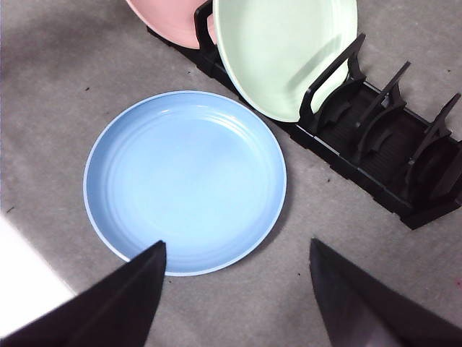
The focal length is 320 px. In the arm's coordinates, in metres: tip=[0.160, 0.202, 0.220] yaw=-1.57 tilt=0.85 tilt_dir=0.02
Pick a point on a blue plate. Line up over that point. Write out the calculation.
Blue plate: pixel (184, 181)
Going straight down, the gripper lands at: (239, 305)
Offset right in the image ≈ -0.059 m
Offset up in the image ≈ 0.119 m
Image right, in the arm's axes = (cos(yaw), sin(yaw)) = (cos(-1.57), sin(-1.57)) = (0.001, -1.000)
Image up, in the arm's axes = (-sin(yaw), cos(yaw)) = (1.000, 0.001)
Move = offset right × image right + offset up × image up = -0.059 × (0.001, -1.000) + 0.119 × (1.000, 0.001) = (0.119, 0.059) m
Target = tip + move = (0.160, 0.202) + (0.119, 0.059) = (0.279, 0.261) m
Length of the move = √(0.119² + 0.059²) = 0.133 m
Lined up before moving (within 0.02 m)? 0.133 ≥ 0.02, so no
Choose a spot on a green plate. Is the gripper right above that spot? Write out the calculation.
Green plate: pixel (281, 50)
Going straight down, the gripper lands at: (239, 305)
Offset right in the image ≈ 0.045 m
Offset up in the image ≈ 0.255 m
Image right, in the arm's axes = (cos(yaw), sin(yaw)) = (cos(-1.57), sin(-1.57)) = (0.001, -1.000)
Image up, in the arm's axes = (-sin(yaw), cos(yaw)) = (1.000, 0.001)
Move = offset right × image right + offset up × image up = 0.045 × (0.001, -1.000) + 0.255 × (1.000, 0.001) = (0.255, -0.045) m
Target = tip + move = (0.160, 0.202) + (0.255, -0.045) = (0.415, 0.157) m
Length of the move = √(0.255² + (-0.045)²) = 0.259 m
Lined up (within 0.02 m)? 0.259 ≥ 0.02, so no
